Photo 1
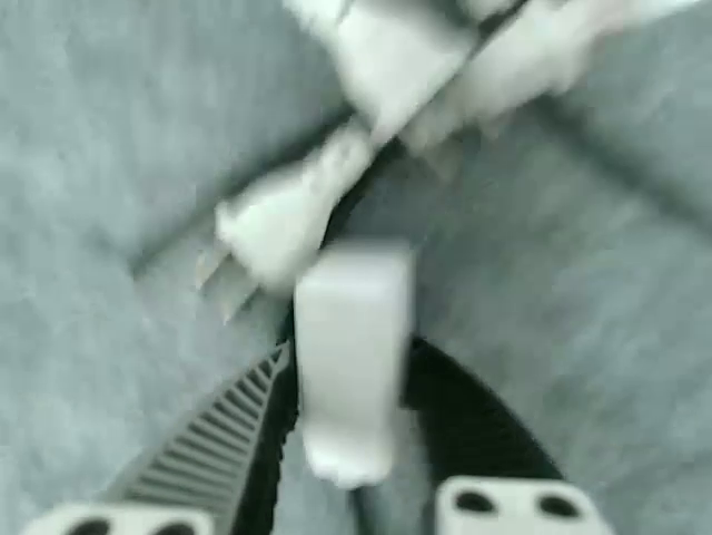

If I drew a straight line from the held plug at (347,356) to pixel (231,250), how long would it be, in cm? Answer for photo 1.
4.1 centimetres

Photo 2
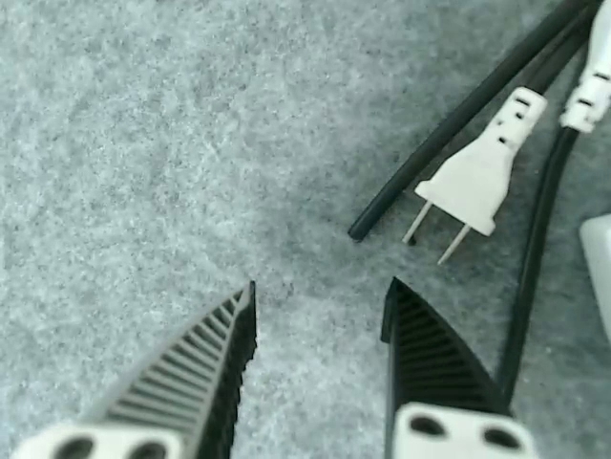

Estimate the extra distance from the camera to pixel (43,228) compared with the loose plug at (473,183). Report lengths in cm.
5.1 centimetres

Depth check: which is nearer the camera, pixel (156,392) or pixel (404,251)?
Pixel (156,392)

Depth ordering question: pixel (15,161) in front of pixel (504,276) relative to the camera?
No

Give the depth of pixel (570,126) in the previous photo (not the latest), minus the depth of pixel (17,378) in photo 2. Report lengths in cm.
-5.4 centimetres

